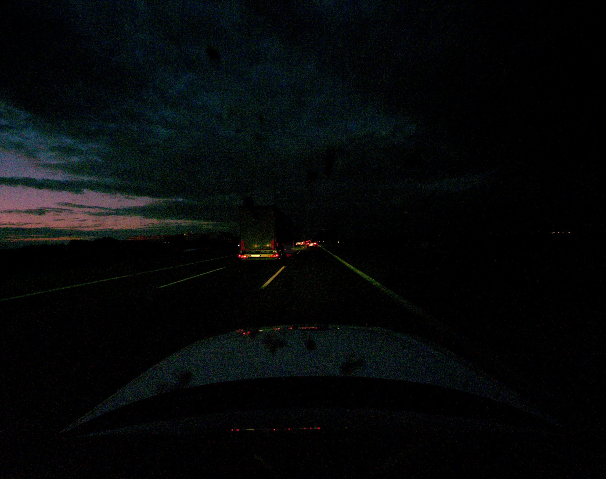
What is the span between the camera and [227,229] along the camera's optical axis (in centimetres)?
1392

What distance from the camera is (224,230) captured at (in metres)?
13.9

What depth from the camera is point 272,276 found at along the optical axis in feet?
32.6

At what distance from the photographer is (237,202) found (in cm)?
1408

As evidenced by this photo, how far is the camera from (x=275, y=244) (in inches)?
576

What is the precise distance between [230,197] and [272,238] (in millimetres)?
3523

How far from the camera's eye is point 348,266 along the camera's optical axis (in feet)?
42.5

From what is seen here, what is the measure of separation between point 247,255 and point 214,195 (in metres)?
4.26

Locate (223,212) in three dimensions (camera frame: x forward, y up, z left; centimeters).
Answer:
(1379, 154, 508)

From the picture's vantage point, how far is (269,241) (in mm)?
14074

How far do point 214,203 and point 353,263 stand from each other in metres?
9.24

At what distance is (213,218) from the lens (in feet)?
45.3

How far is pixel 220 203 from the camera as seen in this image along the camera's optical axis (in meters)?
13.8

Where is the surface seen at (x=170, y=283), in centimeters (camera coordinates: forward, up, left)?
(871, -172, 526)

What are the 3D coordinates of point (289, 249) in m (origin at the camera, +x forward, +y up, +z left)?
(24.96, -1.26, 1.95)
